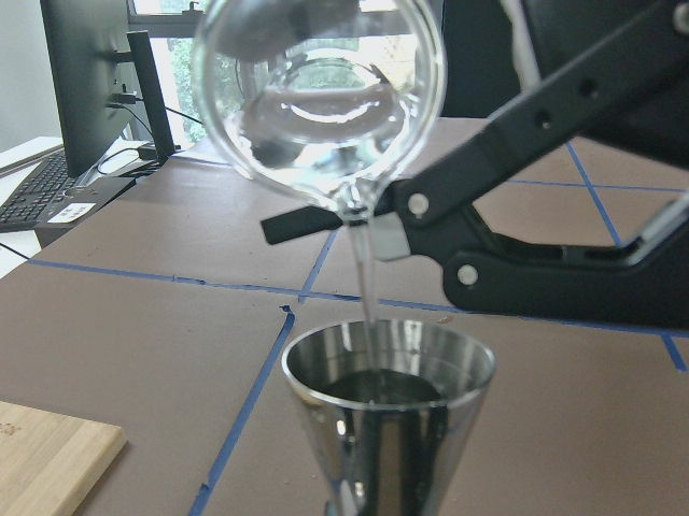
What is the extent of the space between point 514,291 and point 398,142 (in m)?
0.05

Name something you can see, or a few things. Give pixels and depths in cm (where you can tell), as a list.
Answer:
- tilted glass cup (322, 98)
- jigger (388, 431): 13.0 cm

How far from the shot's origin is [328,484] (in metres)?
0.15

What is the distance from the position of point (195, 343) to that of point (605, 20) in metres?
0.50

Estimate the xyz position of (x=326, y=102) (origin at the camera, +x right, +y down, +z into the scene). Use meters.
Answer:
(-0.005, -0.040, 0.127)

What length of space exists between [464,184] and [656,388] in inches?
18.06

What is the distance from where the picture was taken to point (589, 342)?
523mm

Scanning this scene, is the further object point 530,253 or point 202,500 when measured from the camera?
point 202,500

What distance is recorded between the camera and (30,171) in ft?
4.09

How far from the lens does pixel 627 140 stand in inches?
4.11

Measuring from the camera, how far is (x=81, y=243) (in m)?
0.73

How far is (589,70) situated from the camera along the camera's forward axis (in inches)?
3.89

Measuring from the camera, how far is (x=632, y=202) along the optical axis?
808 millimetres

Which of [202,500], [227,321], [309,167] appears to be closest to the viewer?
[309,167]

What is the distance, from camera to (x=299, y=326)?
21.88 inches

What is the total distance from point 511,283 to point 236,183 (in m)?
0.84

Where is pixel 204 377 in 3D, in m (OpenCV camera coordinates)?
(-0.139, 0.115, 0.492)

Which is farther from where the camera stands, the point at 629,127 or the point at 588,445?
the point at 588,445
